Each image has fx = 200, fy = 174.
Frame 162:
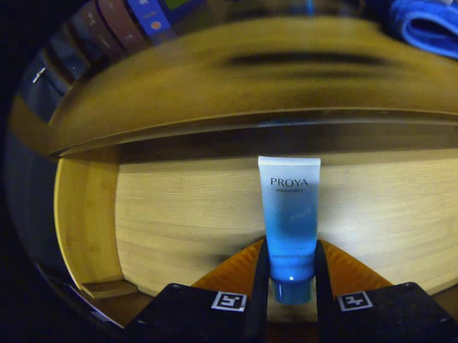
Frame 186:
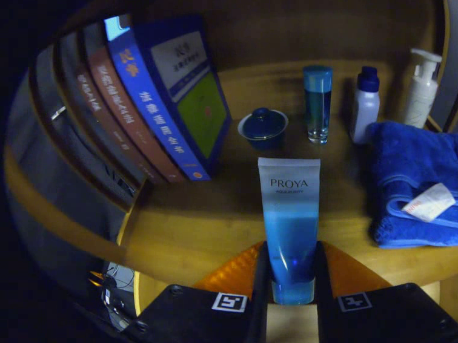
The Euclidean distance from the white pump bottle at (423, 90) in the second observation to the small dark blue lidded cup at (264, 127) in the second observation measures 24.3 cm.
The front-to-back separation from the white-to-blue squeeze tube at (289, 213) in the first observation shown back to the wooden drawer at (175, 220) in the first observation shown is 10.2 cm.
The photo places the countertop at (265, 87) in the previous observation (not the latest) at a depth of 8.0 cm.
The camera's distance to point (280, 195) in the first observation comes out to 11.0 cm.
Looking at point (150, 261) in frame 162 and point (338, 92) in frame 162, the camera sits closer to point (338, 92) in frame 162.
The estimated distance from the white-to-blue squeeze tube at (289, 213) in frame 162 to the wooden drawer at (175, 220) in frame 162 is 14.5 cm.
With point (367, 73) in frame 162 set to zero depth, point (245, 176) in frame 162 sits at 13.0 cm.
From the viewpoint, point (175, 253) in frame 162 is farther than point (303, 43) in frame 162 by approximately 11.9 cm.
